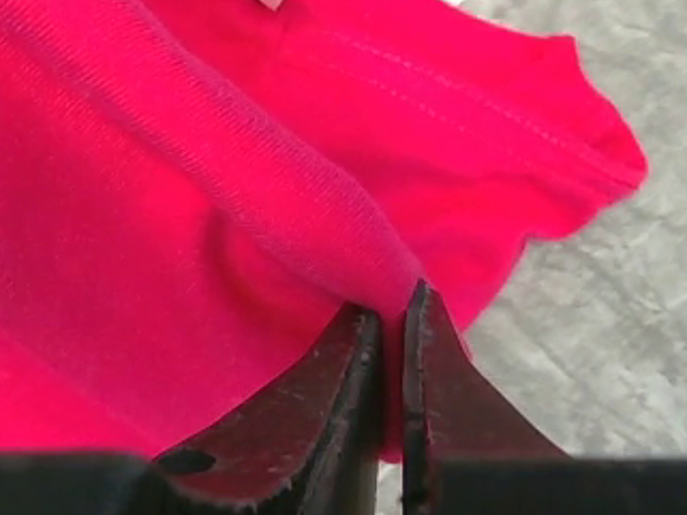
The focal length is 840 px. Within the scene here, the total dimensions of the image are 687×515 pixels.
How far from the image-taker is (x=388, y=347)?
12.3 centimetres

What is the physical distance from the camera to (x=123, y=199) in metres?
0.162

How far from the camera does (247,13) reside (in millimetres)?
192

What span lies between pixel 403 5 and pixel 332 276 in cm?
8.2

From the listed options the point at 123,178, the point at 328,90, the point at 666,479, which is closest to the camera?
the point at 666,479

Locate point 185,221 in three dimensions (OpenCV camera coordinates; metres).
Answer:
(-0.030, -0.007, 0.163)

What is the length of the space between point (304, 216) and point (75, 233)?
0.052 metres

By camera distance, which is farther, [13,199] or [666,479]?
[13,199]

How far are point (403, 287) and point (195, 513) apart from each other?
9.9 centimetres

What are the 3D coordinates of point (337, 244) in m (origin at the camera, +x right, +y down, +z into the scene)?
(-0.001, -0.002, 0.139)

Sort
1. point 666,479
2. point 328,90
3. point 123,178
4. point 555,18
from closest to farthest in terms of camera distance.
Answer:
point 666,479 < point 123,178 < point 328,90 < point 555,18

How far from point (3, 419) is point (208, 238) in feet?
0.213

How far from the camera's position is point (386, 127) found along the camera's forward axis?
0.192 metres

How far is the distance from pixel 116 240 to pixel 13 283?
0.91 inches

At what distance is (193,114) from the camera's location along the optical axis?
0.140 metres

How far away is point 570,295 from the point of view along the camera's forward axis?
0.770ft

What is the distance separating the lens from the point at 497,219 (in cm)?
20.1

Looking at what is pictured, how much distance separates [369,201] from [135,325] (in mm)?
57

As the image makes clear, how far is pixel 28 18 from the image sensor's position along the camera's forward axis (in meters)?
0.142

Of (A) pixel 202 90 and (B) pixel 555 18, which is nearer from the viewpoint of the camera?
(A) pixel 202 90

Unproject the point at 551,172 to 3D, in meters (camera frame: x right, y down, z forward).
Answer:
(0.051, -0.021, 0.201)

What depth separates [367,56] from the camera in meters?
0.191

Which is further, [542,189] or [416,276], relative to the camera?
[542,189]
